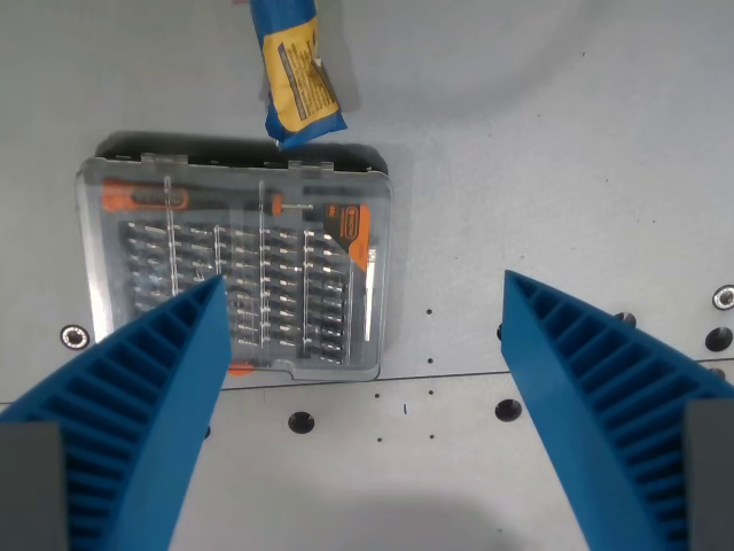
What is the distance between the camera and the spot at (451,479)? No need to be exact. -> 0.49 m
So how far away from us is the spot at (283,134) in this picture? No need to be exact. -> 0.36 m
Given 0.9 m, is the spot at (12,160) nearer the camera than that? -> yes
Quick one: depth of the spot at (475,261)? No need to be exact. -> 0.42 m
how far is it the spot at (468,209) to the spot at (283,134)
No need to be exact. -> 0.12 m
In three-dimensional space, how far apart are the spot at (604,48) and the spot at (451,479)? No need to be exact. -> 0.30 m
Distance between the spot at (475,261) and the spot at (237,60) please
No need to be exact. -> 0.18 m
